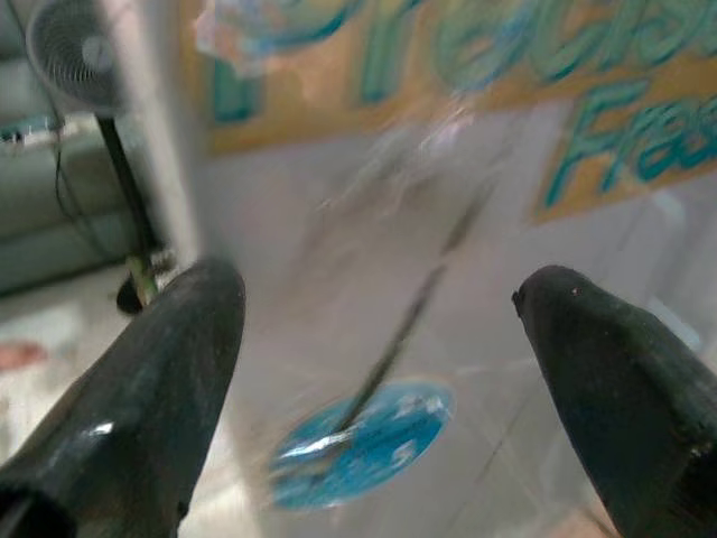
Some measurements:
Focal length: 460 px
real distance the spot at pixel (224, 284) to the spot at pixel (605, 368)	2.7 inches
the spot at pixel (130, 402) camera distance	2.2 inches
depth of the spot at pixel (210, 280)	3.3 inches
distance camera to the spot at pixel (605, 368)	2.9 inches
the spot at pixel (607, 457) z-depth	2.9 inches
